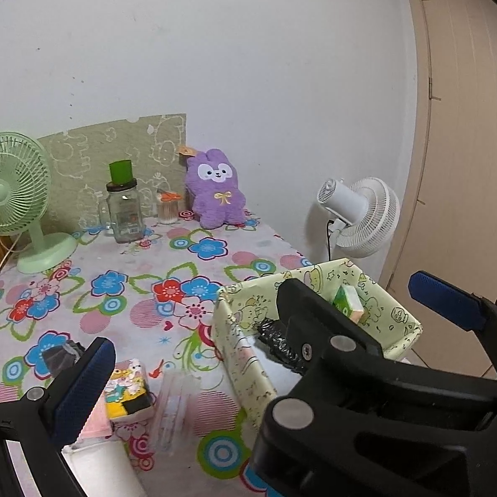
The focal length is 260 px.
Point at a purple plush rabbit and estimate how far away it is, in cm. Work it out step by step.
Position in the image: (216, 195)
Opposite edges: (193, 195), (237, 183)
Span in pixels = sqrt((237 - 193)^2 + (195 - 183)^2) = 46 px
True span ≈ 11.7 cm
Distance from the camera = focal length * true span / span in pixels = 260 * 11.7 / 46 = 66.1 cm
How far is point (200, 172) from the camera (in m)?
0.611
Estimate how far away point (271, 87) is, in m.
0.610
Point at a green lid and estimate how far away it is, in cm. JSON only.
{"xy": [121, 172], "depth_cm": 50.1}
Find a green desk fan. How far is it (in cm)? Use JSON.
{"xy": [9, 196], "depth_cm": 34.6}
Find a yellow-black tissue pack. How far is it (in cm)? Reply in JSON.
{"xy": [127, 396], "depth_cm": 24.3}
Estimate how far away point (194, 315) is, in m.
0.381
